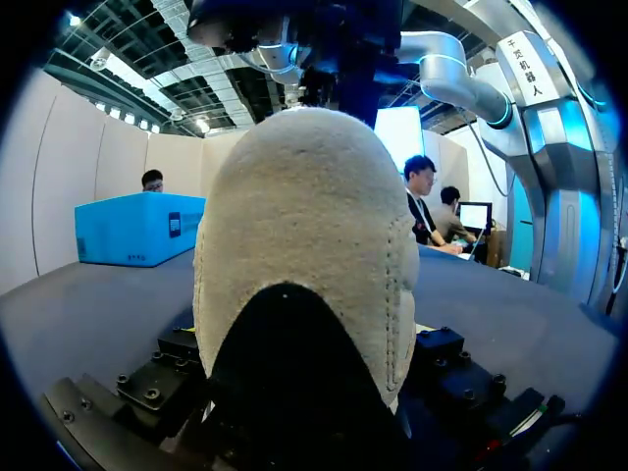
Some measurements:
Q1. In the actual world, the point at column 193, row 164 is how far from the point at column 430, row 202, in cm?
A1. 297.0 cm

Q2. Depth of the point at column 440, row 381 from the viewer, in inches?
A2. 1.9 in

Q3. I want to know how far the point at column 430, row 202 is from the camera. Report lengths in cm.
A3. 199.2 cm

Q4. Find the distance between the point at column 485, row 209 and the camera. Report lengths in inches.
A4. 66.9 in

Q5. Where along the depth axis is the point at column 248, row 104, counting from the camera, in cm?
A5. 402.1 cm

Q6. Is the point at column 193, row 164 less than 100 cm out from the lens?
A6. No

